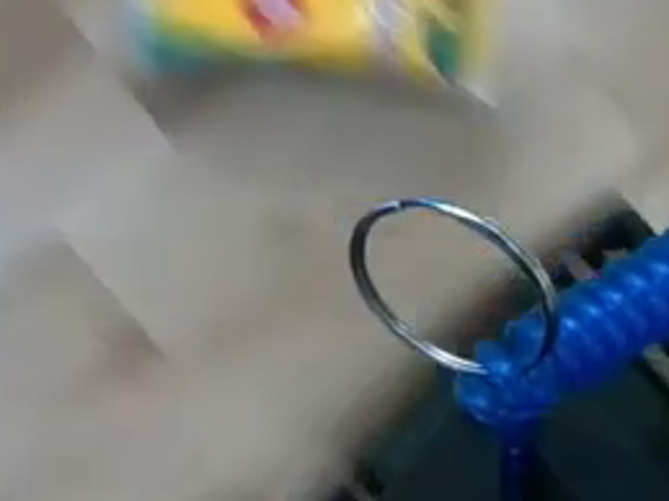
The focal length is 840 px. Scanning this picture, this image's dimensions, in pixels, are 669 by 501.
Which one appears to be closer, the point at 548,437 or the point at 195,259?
the point at 548,437

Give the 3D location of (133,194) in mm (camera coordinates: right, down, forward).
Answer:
(-56, -15, 244)

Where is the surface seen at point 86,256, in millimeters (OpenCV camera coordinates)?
(-69, 2, 244)

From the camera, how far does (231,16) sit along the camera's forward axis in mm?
219

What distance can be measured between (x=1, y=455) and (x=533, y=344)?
0.199 m

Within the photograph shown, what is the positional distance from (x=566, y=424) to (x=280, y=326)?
0.166 meters

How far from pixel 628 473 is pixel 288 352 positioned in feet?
0.592

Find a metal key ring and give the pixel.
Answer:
(450, 287)

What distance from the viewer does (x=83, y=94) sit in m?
0.241

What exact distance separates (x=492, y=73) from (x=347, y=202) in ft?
0.193

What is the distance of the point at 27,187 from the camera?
241 mm

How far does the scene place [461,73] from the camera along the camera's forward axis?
0.230m

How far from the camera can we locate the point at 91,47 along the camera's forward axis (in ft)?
0.787

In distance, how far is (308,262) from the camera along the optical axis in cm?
25.1

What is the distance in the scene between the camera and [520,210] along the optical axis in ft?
0.844

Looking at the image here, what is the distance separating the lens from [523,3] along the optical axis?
252mm

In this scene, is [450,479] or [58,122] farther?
[58,122]

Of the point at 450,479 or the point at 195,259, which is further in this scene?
the point at 195,259
